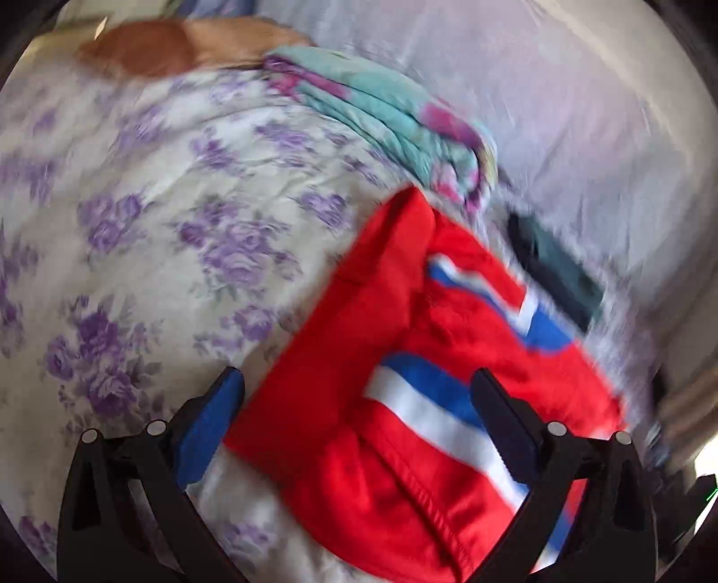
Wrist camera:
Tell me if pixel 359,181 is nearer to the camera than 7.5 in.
No
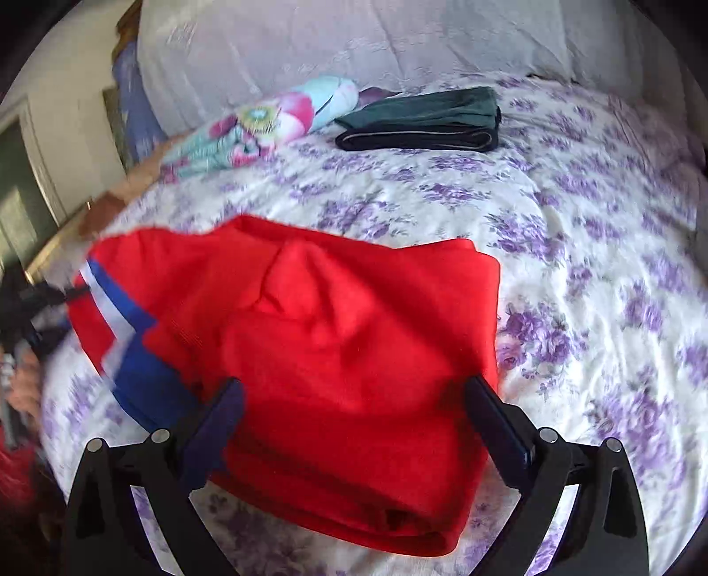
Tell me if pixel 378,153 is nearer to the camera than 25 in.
Yes
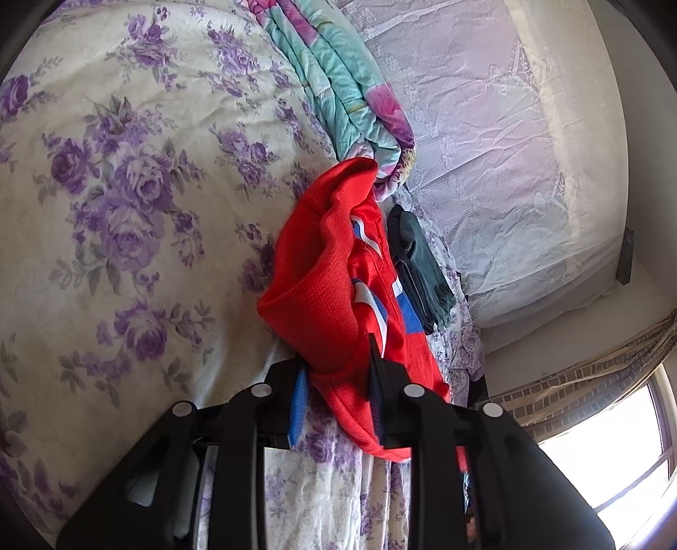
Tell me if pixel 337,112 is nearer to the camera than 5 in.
No
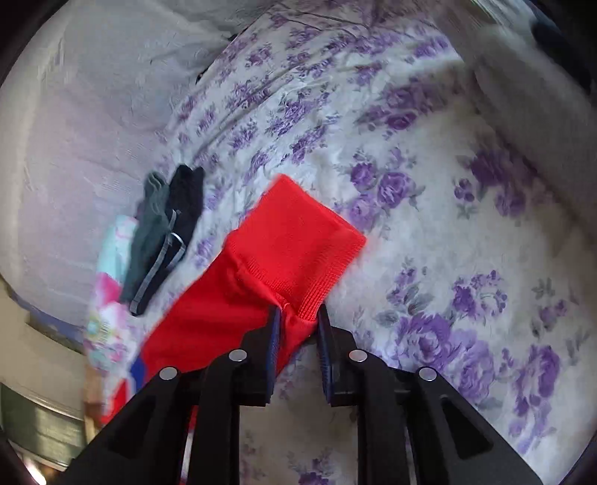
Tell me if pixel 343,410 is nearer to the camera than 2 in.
No
